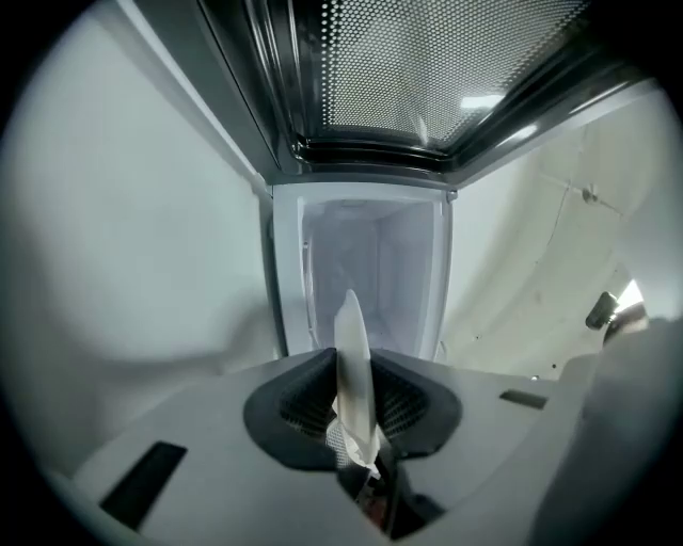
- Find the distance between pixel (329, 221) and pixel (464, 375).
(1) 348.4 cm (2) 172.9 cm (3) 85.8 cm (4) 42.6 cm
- 4
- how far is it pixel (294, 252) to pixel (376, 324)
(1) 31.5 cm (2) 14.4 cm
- 1
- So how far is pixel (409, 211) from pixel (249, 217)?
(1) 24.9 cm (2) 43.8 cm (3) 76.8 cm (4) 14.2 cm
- 1
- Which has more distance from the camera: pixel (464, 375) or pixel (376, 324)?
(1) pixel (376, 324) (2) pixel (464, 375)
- 1
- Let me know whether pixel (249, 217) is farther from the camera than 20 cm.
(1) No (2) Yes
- 1
